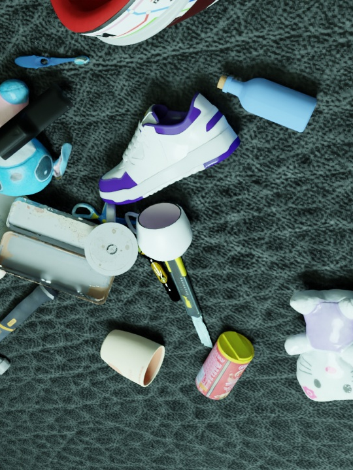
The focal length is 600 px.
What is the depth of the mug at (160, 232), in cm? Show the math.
Edges: (164, 202), (164, 261)
Real size parallel to the image plane ≈ 9.6 cm
Apparent size = 261 - 202 = 59 px
Distance = focal length · real size / apparent size = 600 · 9.6 / 59 = 97.6 cm
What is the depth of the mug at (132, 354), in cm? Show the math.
Edges: (103, 341), (159, 369)
Real size parallel to the image plane ≈ 12.2 cm
Apparent size = √((159 - 103)² + (369 - 341)²) = 63 px
Distance = focal length · real size / apparent size = 600 · 12.2 / 63 = 116.2 cm
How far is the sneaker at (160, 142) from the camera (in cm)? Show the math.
Edges: (99, 194), (233, 129)
Real size parallel to the image plane ≈ 22.3 cm
Apparent size = √((233 - 99)² + (194 - 129)²) = 149 px
Distance = focal length · real size / apparent size = 600 · 22.3 / 149 = 89.8 cm
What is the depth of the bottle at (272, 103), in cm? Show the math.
Edges: (218, 80), (311, 116)
Real size parallel to the image plane ≈ 13.4 cm
Apparent size = √((311 - 218)² + (116 - 80)²) = 100 px
Distance = focal length · real size / apparent size = 600 · 13.4 / 100 = 80.4 cm
